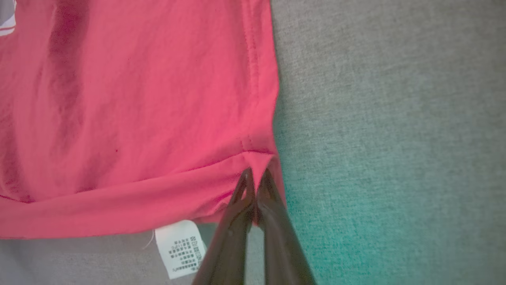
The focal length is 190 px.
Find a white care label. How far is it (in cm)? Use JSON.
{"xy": [180, 242], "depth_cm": 11.7}
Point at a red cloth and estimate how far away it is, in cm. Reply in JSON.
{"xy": [139, 78], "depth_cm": 13.8}
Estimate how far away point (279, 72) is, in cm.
11.1
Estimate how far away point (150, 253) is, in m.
0.146
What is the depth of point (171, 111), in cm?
13.0
